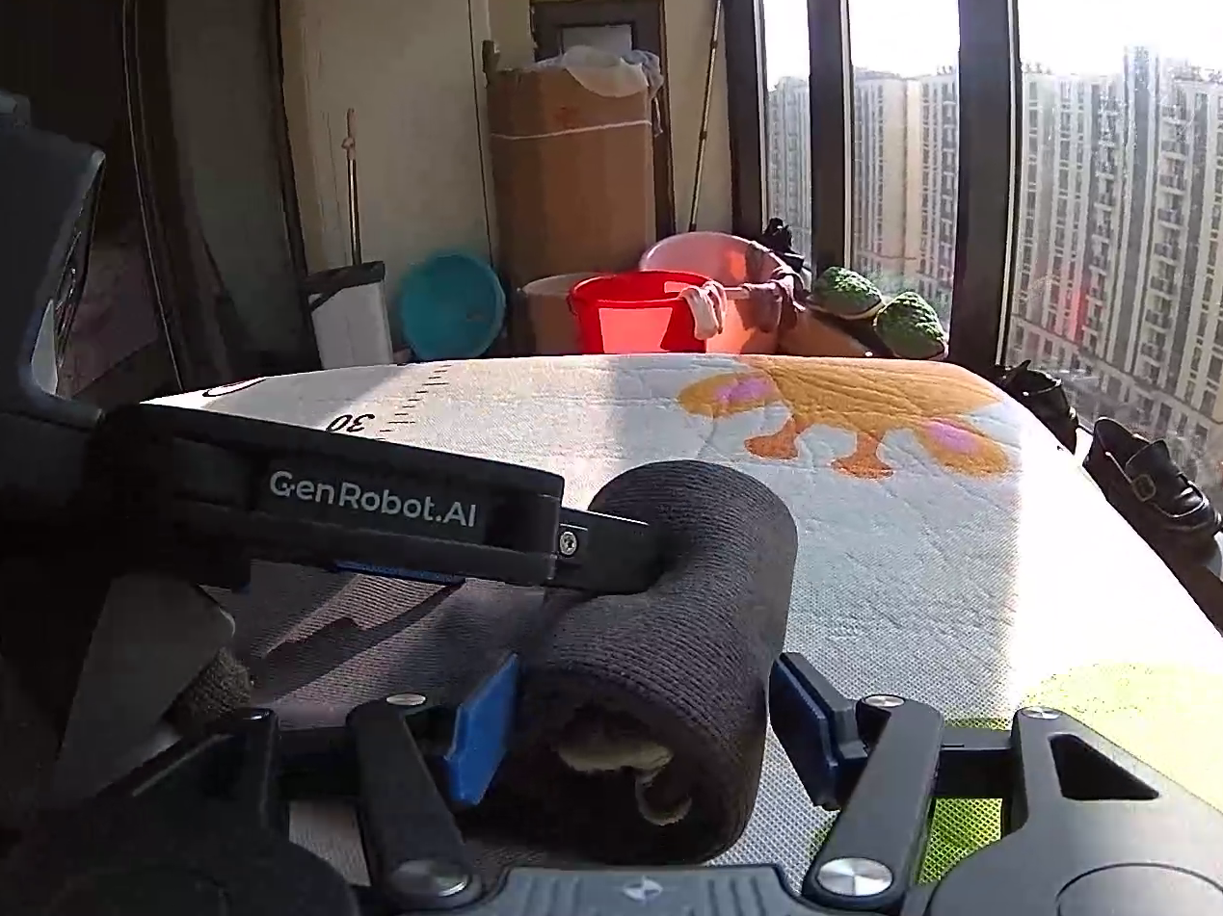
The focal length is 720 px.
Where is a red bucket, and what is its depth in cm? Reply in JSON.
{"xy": [627, 313], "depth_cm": 151.5}
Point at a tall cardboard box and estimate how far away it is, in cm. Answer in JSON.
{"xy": [569, 148], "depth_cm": 190.2}
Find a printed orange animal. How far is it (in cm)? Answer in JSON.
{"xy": [868, 401], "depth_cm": 41.8}
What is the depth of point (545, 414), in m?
0.43
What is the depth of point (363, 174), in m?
2.07
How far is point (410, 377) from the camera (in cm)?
49.8
